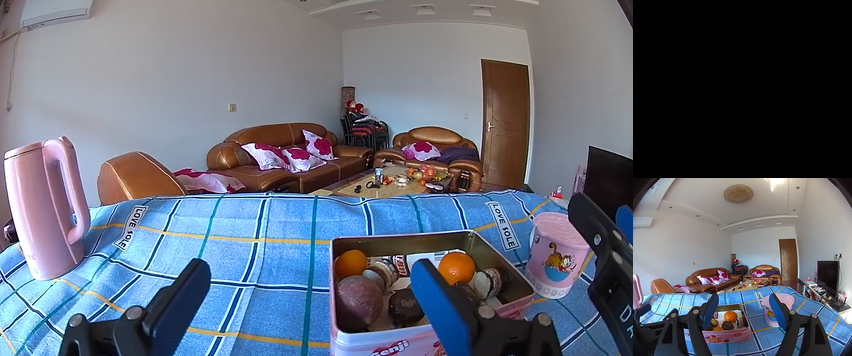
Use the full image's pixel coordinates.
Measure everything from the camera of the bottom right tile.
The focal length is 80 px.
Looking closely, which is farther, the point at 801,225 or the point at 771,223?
the point at 771,223

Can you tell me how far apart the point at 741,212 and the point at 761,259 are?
2.439 meters

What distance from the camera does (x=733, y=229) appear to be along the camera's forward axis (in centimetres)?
394.0

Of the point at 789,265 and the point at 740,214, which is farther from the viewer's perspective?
the point at 789,265

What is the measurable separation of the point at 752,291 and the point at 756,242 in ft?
13.662

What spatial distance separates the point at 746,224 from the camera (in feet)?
11.529

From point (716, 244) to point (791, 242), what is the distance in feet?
11.912

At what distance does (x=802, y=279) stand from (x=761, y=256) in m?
2.325

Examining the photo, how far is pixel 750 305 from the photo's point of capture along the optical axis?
1.108 ft

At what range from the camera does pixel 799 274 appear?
347.0 centimetres

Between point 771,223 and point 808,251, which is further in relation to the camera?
point 771,223

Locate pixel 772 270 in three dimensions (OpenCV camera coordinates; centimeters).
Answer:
(121.4, -6.4, 339.0)

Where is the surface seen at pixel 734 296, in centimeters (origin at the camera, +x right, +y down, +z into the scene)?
(-4.1, 11.3, 38.0)

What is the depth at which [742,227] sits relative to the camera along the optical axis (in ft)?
12.602

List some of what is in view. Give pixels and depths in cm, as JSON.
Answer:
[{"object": "kiwi", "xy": [714, 322], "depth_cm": 22.5}, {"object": "pink cup", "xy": [771, 315], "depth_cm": 21.0}]

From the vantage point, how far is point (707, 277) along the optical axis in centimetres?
229.4

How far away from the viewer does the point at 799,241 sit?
3.121 metres

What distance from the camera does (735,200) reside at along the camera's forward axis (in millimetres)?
1690
